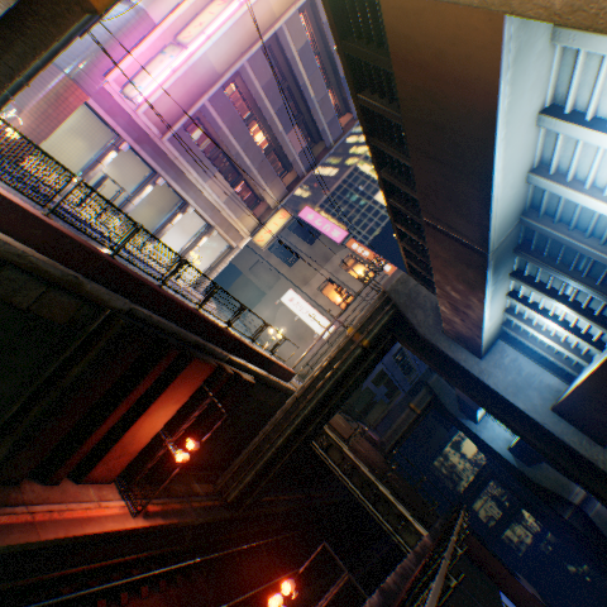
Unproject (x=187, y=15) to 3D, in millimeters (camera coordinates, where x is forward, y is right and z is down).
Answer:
(18202, -5560, -13830)

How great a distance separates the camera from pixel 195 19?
18.2 metres

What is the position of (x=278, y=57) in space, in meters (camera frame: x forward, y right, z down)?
(24.07, -1.56, -15.46)

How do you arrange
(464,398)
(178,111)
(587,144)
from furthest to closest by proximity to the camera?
(464,398), (178,111), (587,144)

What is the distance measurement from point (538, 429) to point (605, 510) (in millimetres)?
26052

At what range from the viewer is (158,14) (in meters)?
17.4

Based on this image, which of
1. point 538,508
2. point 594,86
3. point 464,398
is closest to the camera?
point 594,86

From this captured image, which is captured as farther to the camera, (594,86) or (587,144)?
(587,144)

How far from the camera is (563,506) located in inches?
1524

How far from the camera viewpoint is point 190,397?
17029 millimetres

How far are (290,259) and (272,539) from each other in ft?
79.9

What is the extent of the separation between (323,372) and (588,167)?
54.6 feet

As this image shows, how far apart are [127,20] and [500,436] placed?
44274 mm

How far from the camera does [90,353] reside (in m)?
12.0

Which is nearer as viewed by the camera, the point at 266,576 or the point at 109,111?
the point at 109,111

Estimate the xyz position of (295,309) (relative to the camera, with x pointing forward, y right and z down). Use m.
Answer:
(37.61, -0.79, 0.37)

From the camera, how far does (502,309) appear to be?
1617 cm

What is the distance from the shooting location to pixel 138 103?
57.3ft

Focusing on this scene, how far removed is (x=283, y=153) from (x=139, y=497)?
2311 centimetres

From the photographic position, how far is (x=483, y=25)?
509 centimetres

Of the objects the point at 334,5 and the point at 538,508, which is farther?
the point at 538,508

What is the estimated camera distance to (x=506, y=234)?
10.5 m

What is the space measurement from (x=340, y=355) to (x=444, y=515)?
1585cm
